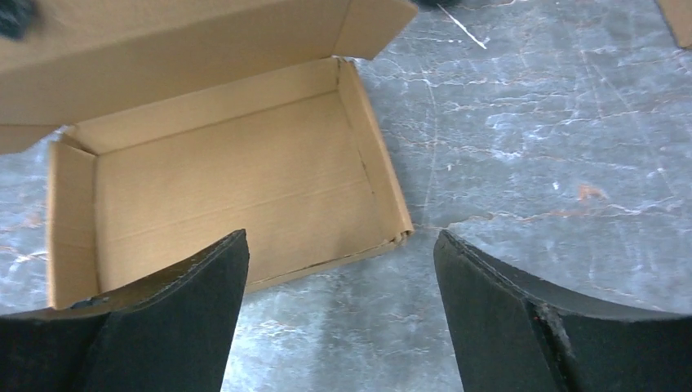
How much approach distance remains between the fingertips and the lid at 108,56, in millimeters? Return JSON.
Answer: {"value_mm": 61}
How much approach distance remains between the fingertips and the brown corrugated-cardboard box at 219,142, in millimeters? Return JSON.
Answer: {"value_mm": 110}
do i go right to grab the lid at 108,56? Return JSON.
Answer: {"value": false}
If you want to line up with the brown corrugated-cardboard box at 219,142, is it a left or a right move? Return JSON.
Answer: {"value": "left"}
